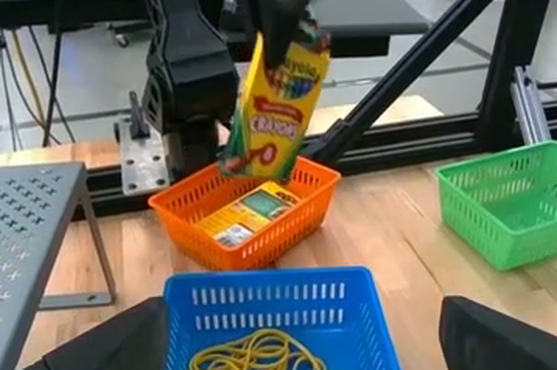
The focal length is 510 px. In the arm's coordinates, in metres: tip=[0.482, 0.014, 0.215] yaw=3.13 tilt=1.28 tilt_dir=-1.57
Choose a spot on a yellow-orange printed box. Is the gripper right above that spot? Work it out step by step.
Yellow-orange printed box: pixel (274, 98)
Spot straight below the gripper: below the picture
Error right in the picture ≈ -0.005 m
Error up in the picture ≈ 0.284 m
Picture right, in the arm's axes = (cos(yaw), sin(yaw)) = (cos(3.13), sin(3.13)) = (-1.000, 0.012)
Picture up, in the arm's axes = (-sin(yaw), cos(yaw)) = (-0.012, -1.000)
Move = error right × picture right + error up × picture up = -0.005 × (-1.000, 0.012) + 0.284 × (-0.012, -1.000) = (0.002, -0.284) m
New position = tip + move = (0.482, 0.014) + (0.002, -0.284) = (0.484, -0.270) m
Distance to move = √(0.002² + (-0.284)²) = 0.284 m
Lined up (within 0.02 m)? 0.284 ≥ 0.02, so no
